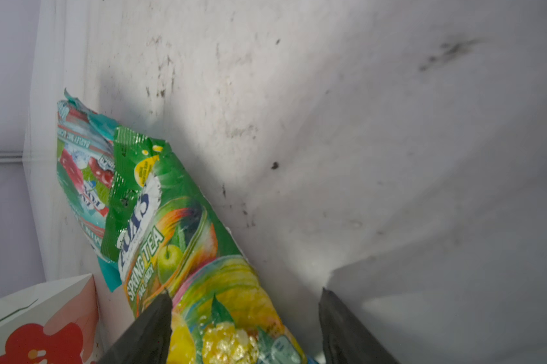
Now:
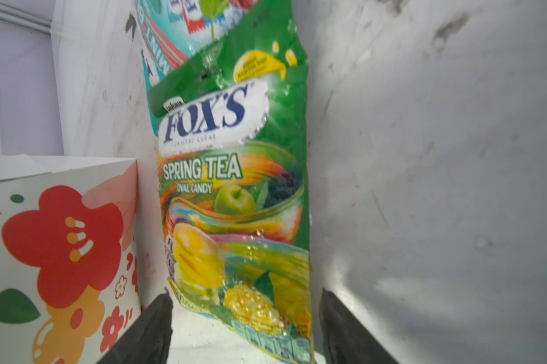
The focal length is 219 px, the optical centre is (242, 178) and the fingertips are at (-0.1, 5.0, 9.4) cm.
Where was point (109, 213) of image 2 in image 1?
[68, 333]
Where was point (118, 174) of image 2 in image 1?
[76, 294]
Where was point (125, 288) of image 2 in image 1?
out of view
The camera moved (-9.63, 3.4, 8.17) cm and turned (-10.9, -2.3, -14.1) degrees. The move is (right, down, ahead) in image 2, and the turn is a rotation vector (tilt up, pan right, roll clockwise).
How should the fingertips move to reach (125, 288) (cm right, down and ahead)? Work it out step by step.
In image 1: out of view, so can't triangulate
Depth ≈ 23.3 cm
Right of the camera ≈ -12.5 cm
Down from the camera ≈ 11.0 cm
Offset = (right, down, depth) - fingertips = (-12.5, 11.0, 23.3) - (-0.1, 5.0, 9.4) = (-12.4, 6.0, 13.9) cm
Between the fingers? no
